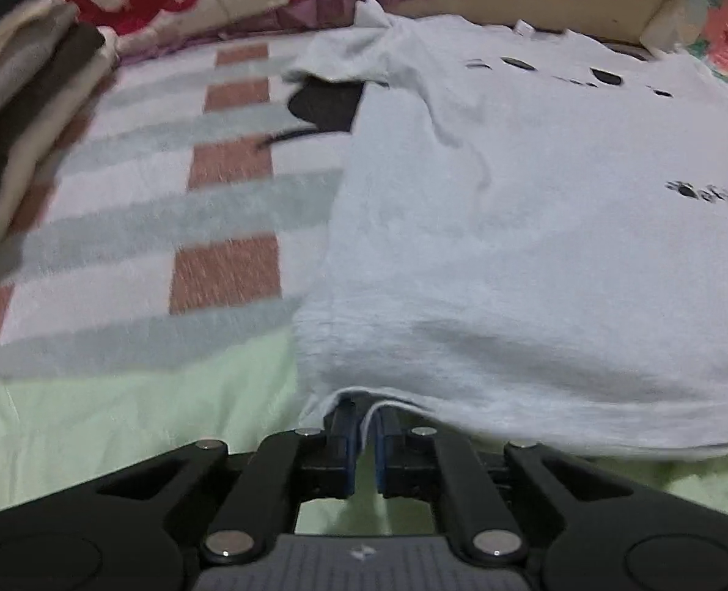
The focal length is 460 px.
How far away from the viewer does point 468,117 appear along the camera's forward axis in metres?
0.378

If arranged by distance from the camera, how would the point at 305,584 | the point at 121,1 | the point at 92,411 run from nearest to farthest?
the point at 305,584 → the point at 92,411 → the point at 121,1

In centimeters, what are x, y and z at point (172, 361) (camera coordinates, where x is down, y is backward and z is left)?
(3.7, -24.0, 10.8)

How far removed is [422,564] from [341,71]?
1.581 feet

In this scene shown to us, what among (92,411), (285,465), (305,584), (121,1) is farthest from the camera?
(121,1)

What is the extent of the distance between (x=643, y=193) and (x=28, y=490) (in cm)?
46.1

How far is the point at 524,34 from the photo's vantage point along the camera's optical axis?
568mm

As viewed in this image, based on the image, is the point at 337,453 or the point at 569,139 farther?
the point at 569,139

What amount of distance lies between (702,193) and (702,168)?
5.6 centimetres

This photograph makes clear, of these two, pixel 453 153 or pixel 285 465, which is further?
pixel 453 153

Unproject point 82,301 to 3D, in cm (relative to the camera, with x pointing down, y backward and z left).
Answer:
(0.3, -26.8, 19.1)

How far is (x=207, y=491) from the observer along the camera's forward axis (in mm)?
78

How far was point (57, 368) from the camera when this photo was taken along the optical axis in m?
0.234

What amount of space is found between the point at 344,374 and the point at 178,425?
0.269ft

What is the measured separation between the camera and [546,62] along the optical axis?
0.498m

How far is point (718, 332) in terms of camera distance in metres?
0.209

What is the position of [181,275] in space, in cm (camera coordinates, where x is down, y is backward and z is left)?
(-1.3, -28.1, 11.9)

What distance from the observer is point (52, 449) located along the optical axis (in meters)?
0.171

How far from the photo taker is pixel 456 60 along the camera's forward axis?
1.547ft

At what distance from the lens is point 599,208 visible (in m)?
0.305

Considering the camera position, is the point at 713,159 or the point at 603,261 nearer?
the point at 603,261

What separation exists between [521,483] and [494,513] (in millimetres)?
18

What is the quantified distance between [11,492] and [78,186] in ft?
0.961
